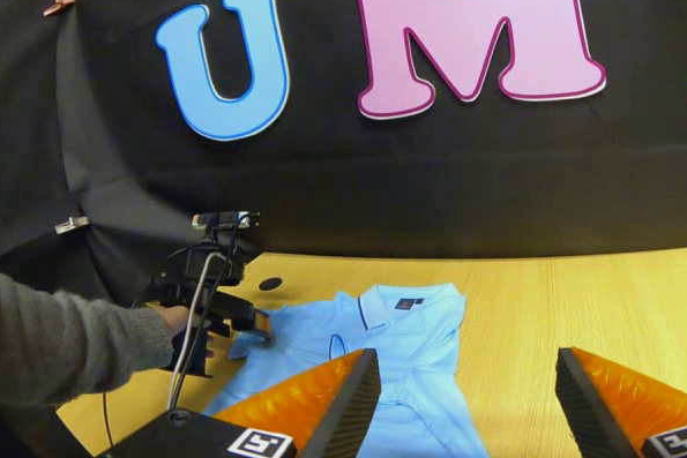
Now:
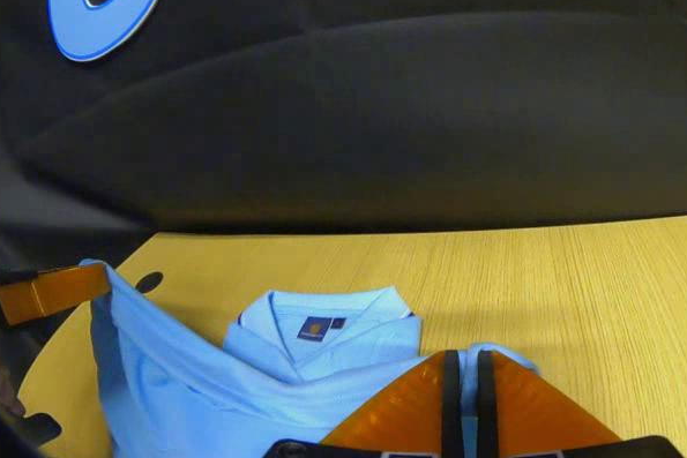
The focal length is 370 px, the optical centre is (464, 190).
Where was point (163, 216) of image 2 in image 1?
[271, 242]
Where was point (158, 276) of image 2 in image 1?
[278, 280]
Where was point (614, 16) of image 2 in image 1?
[569, 145]
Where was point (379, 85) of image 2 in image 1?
[449, 177]
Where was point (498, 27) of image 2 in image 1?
[510, 152]
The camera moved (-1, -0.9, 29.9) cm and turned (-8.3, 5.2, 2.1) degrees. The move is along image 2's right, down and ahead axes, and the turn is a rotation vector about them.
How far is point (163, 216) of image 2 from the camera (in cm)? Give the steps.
Match in image 1: (271, 242)
Lens distortion: too large to triangulate
Depth: about 42.9 cm
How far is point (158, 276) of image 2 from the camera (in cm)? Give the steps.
Match in image 1: (278, 280)
Lens distortion: too large to triangulate
Depth: about 35.7 cm
